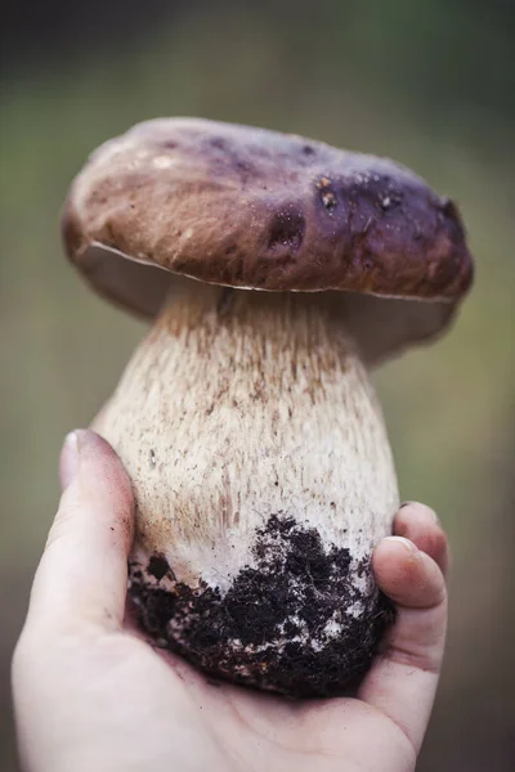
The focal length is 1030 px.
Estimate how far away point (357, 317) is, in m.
0.33
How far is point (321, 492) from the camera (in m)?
0.27
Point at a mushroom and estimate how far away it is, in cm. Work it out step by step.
Location: (260, 381)
Edge pixels: (252, 130), (272, 690)
Size in pixels = √((272 - 252)² + (690 - 130)²) = 560 px
Real size ≈ 14.9 cm
Depth = focal length · real size / size in pixels = 1030 · 14.9 / 560 = 27.4 cm
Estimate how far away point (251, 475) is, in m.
0.27
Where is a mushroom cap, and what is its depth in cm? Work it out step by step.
Location: (268, 227)
Edge pixels: (71, 188), (469, 261)
Size in pixels = √((469 - 71)² + (261 - 188)²) = 405 px
Real size ≈ 10.4 cm
Depth = focal length · real size / size in pixels = 1030 · 10.4 / 405 = 26.4 cm
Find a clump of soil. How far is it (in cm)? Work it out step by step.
Location: (272, 615)
Edge pixels: (138, 607), (390, 620)
Size in pixels = √((390 - 138)² + (620 - 607)²) = 252 px
Real size ≈ 6.7 cm
Depth = focal length · real size / size in pixels = 1030 · 6.7 / 252 = 27.4 cm
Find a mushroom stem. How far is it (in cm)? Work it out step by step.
Location: (250, 438)
Edge pixels: (209, 286), (299, 633)
Size in pixels = √((299 - 209)² + (633 - 286)²) = 358 px
Real size ≈ 9.7 cm
Depth = focal length · real size / size in pixels = 1030 · 9.7 / 358 = 27.9 cm
